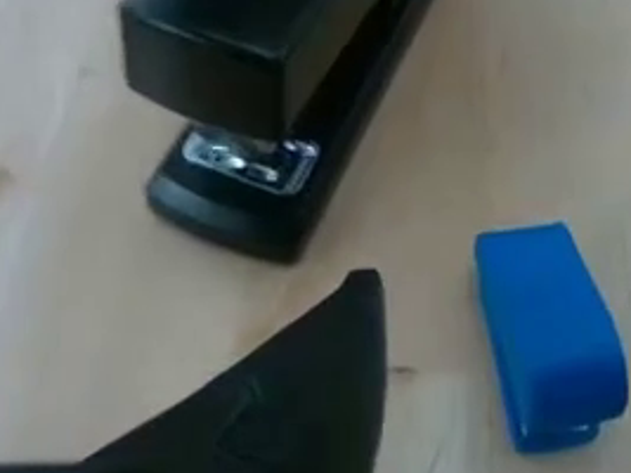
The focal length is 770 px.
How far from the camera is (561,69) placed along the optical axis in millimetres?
171

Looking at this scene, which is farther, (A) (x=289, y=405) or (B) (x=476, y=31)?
(B) (x=476, y=31)

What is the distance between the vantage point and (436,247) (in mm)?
153

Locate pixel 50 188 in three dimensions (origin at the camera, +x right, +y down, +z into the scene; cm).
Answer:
(-5.2, -1.0, 16.4)

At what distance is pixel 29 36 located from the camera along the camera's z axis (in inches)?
7.13

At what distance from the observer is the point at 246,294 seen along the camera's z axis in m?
0.151

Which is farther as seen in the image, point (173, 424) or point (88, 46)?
point (88, 46)

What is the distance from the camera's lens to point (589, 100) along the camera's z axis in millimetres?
167

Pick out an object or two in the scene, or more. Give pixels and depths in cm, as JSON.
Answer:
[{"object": "small blue block-shaped mini stapler", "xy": [547, 332], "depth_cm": 12.4}]

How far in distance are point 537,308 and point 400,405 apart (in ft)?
0.104

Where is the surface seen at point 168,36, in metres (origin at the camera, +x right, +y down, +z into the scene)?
(-0.021, -0.030, 0.117)

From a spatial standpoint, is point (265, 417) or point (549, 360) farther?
point (549, 360)

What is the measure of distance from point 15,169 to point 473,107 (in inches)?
3.79

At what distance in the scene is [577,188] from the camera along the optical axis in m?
0.157

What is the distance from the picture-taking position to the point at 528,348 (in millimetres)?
125

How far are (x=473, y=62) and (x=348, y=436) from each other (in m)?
0.112

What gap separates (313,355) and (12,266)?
94 mm

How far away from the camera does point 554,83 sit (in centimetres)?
16.9
